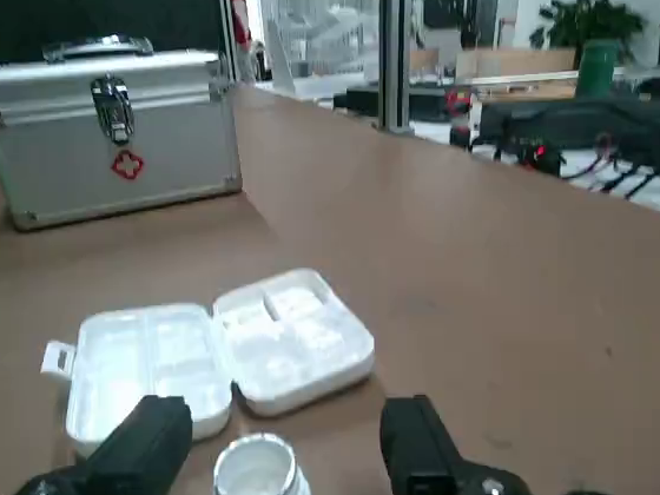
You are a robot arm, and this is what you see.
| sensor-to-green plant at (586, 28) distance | 325 cm. |
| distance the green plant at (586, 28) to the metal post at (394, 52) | 322 cm. |
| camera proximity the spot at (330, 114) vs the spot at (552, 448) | The spot at (552, 448). |
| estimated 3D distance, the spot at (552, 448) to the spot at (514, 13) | 489 cm. |
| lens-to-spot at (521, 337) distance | 28 cm. |
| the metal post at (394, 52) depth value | 76 cm. |
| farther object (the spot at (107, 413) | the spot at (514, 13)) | The spot at (514, 13). |
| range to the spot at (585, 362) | 26 cm. |
